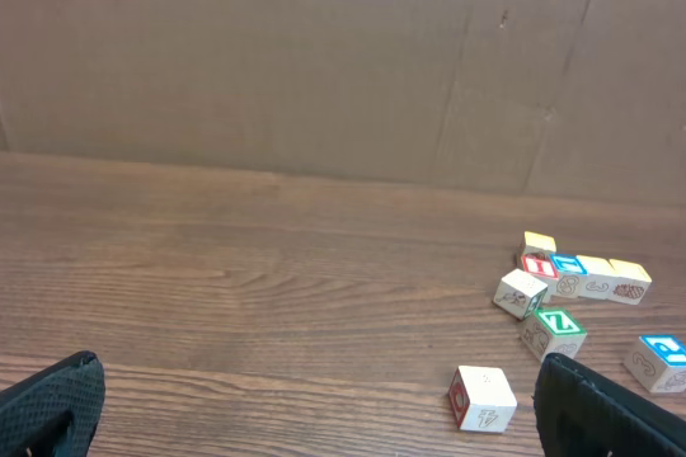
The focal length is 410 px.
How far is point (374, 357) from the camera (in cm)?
31.8
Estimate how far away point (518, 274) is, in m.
0.376
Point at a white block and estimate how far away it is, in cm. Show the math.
Pixel: (484, 399)
Opposite edges: (448, 397), (515, 401)
Size in pixels = sqrt((515 - 448)^2 + (401 - 397)^2) = 67 px
Real size ≈ 4.3 cm
Distance from the camera = focal length * real size / size in pixels = 410 * 4.3 / 67 = 26.3 cm
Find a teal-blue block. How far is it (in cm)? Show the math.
Pixel: (662, 362)
Opposite edges: (643, 385), (680, 342)
Size in pixels = sqrt((680 - 643)^2 + (385 - 342)^2) = 57 px
Real size ≈ 4.3 cm
Distance from the camera = focal length * real size / size in pixels = 410 * 4.3 / 57 = 30.9 cm
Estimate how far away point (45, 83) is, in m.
0.565
